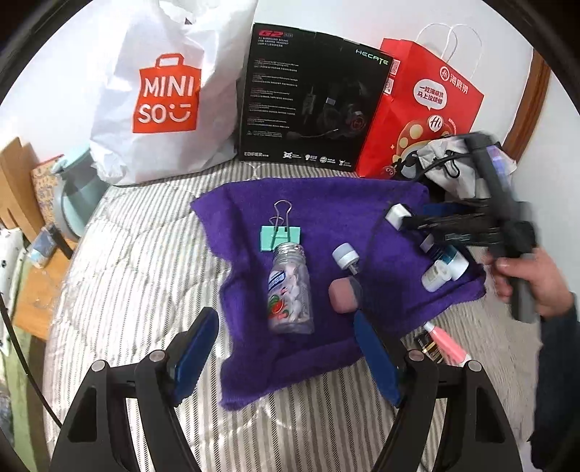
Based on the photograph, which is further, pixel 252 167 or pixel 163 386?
pixel 252 167

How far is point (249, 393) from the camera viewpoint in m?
0.128

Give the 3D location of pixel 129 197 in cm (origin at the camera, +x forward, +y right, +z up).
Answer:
(26.6, -23.5, 8.1)

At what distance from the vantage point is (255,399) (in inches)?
5.87

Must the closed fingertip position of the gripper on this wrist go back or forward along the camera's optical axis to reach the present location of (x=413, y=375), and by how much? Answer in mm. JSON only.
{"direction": "back", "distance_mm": 70}

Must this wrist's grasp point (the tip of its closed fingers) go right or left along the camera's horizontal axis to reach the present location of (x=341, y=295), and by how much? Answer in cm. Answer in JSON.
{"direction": "right", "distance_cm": 5.1}

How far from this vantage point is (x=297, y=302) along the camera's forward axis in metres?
0.168

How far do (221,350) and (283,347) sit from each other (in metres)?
0.058

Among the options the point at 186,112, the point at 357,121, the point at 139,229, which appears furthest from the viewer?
the point at 357,121

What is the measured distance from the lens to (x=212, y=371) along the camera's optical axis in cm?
16.0

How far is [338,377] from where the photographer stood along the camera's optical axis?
0.171 m

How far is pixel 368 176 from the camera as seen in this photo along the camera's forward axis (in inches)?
14.77

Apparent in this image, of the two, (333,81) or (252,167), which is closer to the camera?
(333,81)

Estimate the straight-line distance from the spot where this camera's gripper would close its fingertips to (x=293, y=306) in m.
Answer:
0.036

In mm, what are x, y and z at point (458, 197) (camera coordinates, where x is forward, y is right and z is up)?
(282, 288, 91)

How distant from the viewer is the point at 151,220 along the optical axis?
0.247m

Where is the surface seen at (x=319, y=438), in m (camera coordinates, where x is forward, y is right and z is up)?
(0.134, 0.027, -0.153)

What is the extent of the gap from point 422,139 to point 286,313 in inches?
14.44

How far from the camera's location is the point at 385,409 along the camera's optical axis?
0.153 metres

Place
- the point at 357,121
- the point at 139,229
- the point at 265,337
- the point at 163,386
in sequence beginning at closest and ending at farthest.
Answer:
the point at 163,386 → the point at 265,337 → the point at 139,229 → the point at 357,121

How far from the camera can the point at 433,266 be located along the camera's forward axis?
22.8cm

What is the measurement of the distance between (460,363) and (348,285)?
179 mm

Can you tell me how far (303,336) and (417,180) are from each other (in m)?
0.368

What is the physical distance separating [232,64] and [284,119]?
0.122 m

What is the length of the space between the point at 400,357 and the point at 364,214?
0.862 feet

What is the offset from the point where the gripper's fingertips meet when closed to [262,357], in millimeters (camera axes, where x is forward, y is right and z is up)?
(7, -16, -36)

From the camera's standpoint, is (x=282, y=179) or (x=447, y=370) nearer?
(x=447, y=370)
